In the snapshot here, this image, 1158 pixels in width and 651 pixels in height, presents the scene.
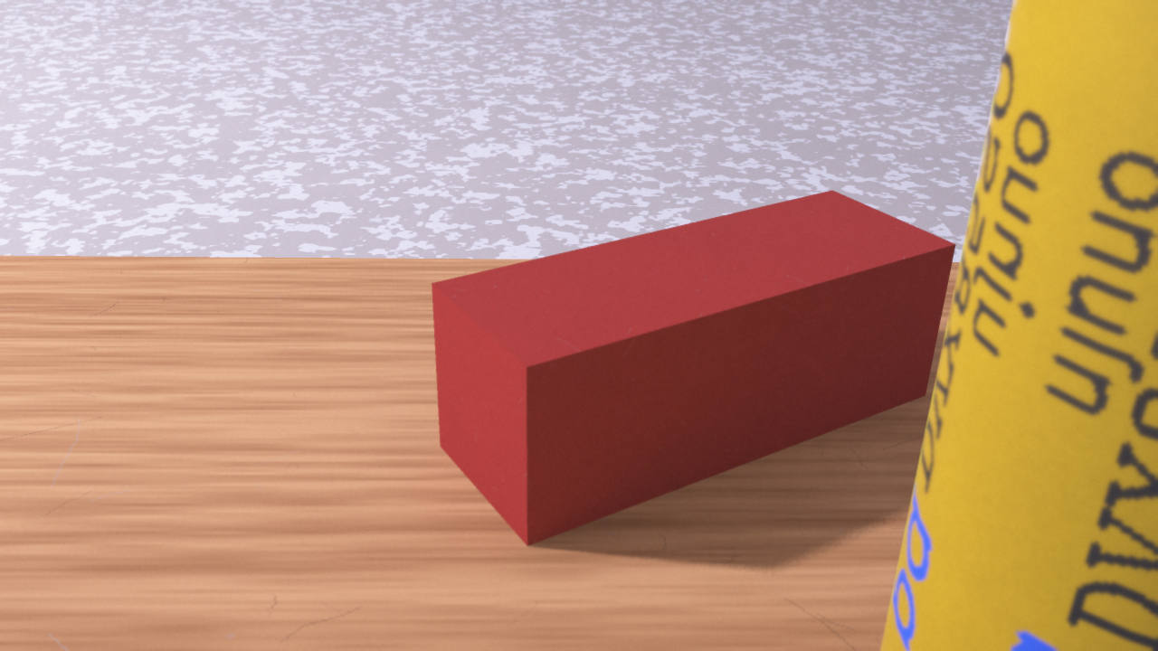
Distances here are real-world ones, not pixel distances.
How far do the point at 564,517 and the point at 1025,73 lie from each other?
0.12 meters

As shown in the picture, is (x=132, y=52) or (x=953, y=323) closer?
(x=953, y=323)

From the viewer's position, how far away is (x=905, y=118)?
0.43 m

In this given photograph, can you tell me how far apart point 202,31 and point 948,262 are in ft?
1.45

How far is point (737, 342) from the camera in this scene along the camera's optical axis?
0.20m

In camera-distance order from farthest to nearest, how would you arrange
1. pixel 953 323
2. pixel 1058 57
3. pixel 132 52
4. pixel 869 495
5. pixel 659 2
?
pixel 659 2 > pixel 132 52 > pixel 869 495 > pixel 953 323 > pixel 1058 57

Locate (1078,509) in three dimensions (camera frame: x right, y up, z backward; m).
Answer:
(0.046, -0.017, -0.097)

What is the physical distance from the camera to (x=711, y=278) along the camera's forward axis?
20.1cm

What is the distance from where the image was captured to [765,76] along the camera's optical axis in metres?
0.48

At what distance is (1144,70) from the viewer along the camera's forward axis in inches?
3.22

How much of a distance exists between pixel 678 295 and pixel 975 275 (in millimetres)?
92

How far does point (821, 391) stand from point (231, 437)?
12.1 centimetres

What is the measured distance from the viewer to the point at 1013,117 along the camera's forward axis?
0.319 feet

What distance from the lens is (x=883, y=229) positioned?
0.738ft

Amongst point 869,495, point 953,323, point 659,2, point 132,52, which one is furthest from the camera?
point 659,2

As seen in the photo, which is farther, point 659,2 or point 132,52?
point 659,2

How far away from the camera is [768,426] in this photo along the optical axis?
210mm

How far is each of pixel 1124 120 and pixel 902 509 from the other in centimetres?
12.7

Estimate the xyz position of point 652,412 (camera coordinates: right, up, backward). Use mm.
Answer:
(13, -16, -191)

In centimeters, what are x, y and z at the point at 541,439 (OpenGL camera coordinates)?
(-0.6, -1.9, -17.9)

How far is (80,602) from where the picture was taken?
17.3 cm

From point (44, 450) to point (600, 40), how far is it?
0.39 meters
